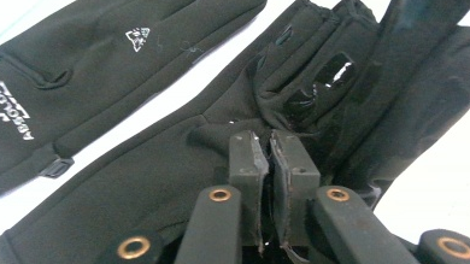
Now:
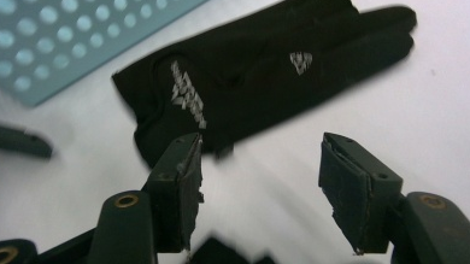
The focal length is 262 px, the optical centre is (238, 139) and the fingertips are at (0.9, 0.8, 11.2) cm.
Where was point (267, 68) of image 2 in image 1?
[99, 53]
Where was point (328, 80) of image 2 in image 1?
[169, 54]
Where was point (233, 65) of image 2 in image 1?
[60, 57]
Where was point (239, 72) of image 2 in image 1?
[66, 65]
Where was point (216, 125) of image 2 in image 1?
[42, 133]
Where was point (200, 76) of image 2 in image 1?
[19, 80]
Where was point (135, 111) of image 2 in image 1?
out of view
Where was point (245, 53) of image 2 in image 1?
[73, 40]
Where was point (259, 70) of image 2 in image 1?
[90, 57]
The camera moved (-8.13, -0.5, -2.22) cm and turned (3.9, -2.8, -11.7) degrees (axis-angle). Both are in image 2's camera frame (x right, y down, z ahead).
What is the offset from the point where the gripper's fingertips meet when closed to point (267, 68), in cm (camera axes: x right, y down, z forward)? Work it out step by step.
In image 1: (99, 53)
Lens distortion: small
Corrected for the turn = (99, 53) rotated by (-3.9, 2.8, 11.7) degrees = (135, 50)
Shift in x = 135 − 267 = -132 px
Pixels from centre = 135 − 238 = -103 px
Depth = (focal length × move right − pixels from centre × move ahead) ÷ shift = (262 × (-8.13) − (-103) × (-2.22)) ÷ (-132) = (-2130.06 − 228.66) ÷ (-132) = -2358.72 ÷ (-132) = 17.9 cm
Right of the camera = (x − centre x) × depth ÷ focal length = (267 − 238) × 17.9 ÷ 262 = 2.0 cm
Down from the camera = (y − centre y) × depth ÷ focal length = (68 − 139) × 17.9 ÷ 262 = -4.9 cm
Offset = (right, down, depth) − fingertips = (2.0, -4.9, 17.9) − (0.9, 0.8, 11.2) = (1.1, -5.7, 6.7) cm
Would the fingertips close on that exact spot? no
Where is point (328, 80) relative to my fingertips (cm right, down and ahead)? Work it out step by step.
In image 1: (169, 54)
Lens distortion: small
Corrected for the turn = (169, 54) rotated by (-3.9, 2.8, 11.7) degrees = (200, 63)
Shift in x = 200 − 328 = -128 px
Pixels from centre = 200 − 238 = -38 px
Depth = (focal length × move right − pixels from centre × move ahead) ÷ shift = (262 × (-8.13) − (-38) × (-2.22)) ÷ (-128) = (-2130.06 − 84.36) ÷ (-128) = -2214.42 ÷ (-128) = 17.3 cm
Right of the camera = (x − centre x) × depth ÷ focal length = (328 − 238) × 17.3 ÷ 262 = 5.9 cm
Down from the camera = (y − centre y) × depth ÷ focal length = (80 − 139) × 17.3 ÷ 262 = -3.9 cm
Offset = (right, down, depth) − fingertips = (5.9, -3.9, 17.3) − (0.9, 0.8, 11.2) = (5.0, -4.7, 6.1) cm
Would the fingertips close on that exact spot? no
